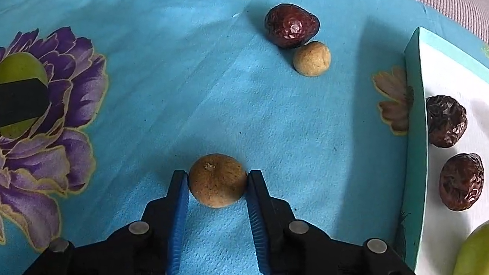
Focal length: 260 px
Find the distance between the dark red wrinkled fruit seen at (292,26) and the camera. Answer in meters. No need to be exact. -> Approx. 0.17 meters.
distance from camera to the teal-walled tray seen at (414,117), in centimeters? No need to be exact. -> Approx. 13 centimeters.
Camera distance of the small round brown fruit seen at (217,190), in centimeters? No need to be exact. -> Approx. 11 centimeters.
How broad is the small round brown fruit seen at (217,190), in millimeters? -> Approx. 25 millimeters.
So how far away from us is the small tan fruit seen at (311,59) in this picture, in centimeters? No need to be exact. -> Approx. 16 centimeters.
